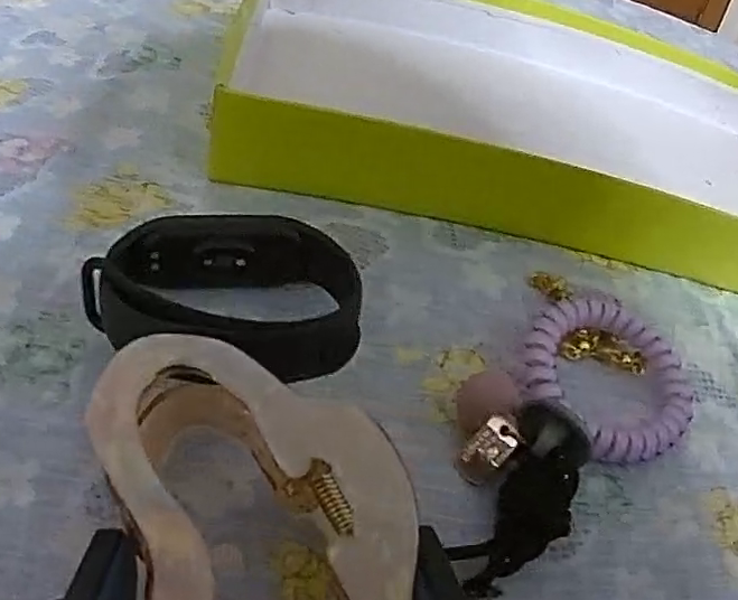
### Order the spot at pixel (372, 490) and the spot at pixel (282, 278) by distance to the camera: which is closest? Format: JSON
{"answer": "spot at pixel (372, 490)"}

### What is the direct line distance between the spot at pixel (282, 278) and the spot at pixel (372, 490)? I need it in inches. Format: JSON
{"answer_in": 3.3}

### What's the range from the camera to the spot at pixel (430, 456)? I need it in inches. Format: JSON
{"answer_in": 6.3}

